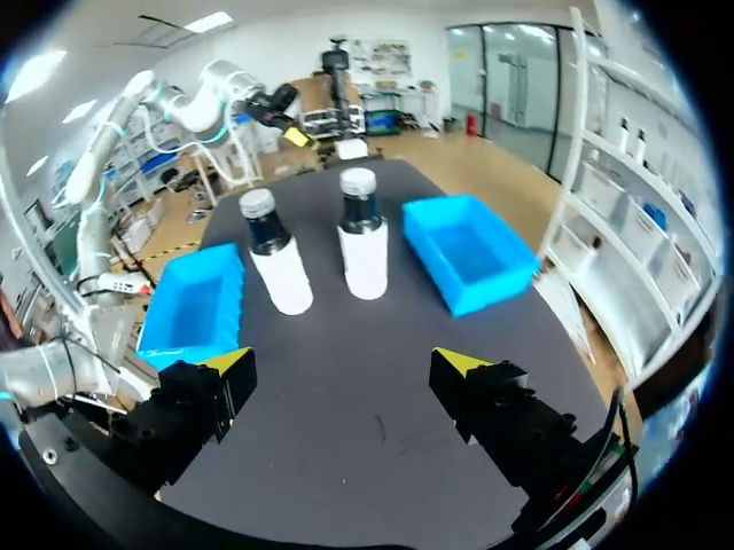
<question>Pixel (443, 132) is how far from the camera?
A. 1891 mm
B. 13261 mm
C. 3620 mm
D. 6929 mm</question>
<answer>C.</answer>
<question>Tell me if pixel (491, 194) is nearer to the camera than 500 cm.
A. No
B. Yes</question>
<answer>B.</answer>
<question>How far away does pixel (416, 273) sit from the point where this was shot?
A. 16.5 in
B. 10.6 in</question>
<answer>A.</answer>
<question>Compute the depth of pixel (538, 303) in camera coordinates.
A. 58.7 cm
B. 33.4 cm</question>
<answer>B.</answer>
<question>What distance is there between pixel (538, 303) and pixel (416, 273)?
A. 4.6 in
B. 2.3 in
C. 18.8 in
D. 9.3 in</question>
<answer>D.</answer>
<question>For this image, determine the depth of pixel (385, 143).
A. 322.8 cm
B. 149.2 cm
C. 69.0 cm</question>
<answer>A.</answer>
